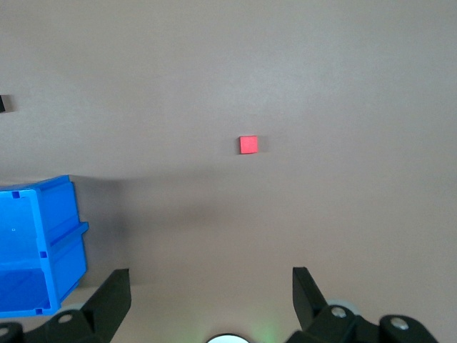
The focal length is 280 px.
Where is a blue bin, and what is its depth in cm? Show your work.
Position in the image: (41, 230)
Opposite edges: (44, 181), (44, 314)
Size in pixels = 314 − 181 = 133 px
Actual size ≈ 25.5 cm
Distance = focal length × actual size / size in pixels = 280 × 25.5 / 133 = 53.7 cm
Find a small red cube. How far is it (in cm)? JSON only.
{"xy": [248, 142], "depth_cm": 58.4}
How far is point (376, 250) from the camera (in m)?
0.659
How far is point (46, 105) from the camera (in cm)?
60.4
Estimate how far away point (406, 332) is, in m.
0.091
